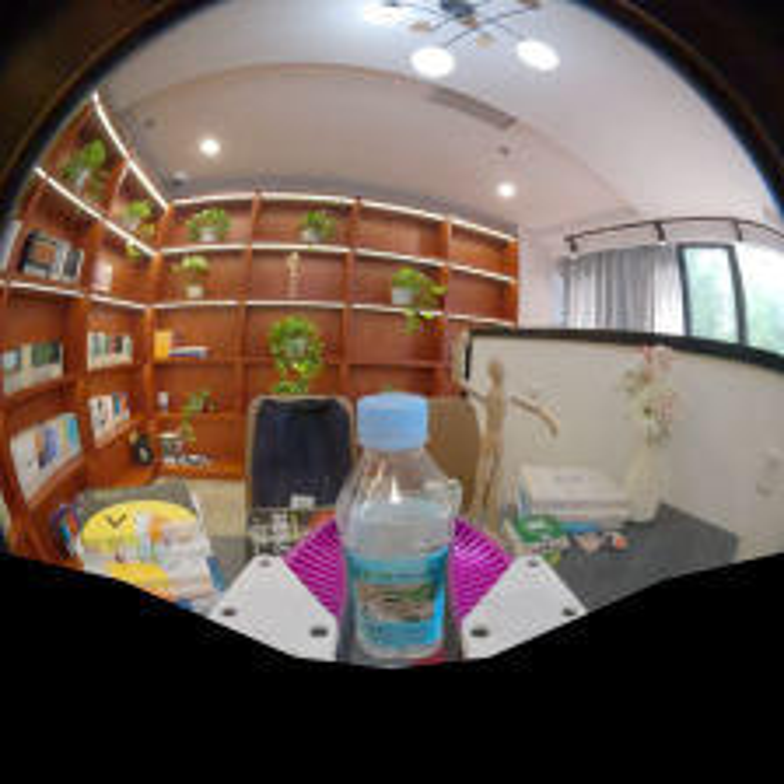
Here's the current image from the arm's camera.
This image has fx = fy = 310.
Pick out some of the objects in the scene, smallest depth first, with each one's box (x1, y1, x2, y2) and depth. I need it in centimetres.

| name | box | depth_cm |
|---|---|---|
| book | [500, 514, 570, 556] | 38.2 |
| book | [248, 508, 336, 556] | 40.3 |
| wooden mannequin figure | [452, 332, 560, 536] | 43.7 |
| book | [518, 466, 630, 511] | 51.7 |
| dark office chair | [245, 396, 357, 508] | 92.7 |
| green potted plant | [186, 206, 231, 242] | 171.4 |
| green potted plant | [172, 256, 210, 298] | 176.0 |
| green potted plant | [298, 210, 336, 245] | 201.0 |
| green potted plant | [178, 388, 214, 444] | 202.1 |
| green potted plant | [266, 315, 326, 396] | 211.1 |
| green potted plant | [392, 266, 444, 332] | 232.7 |

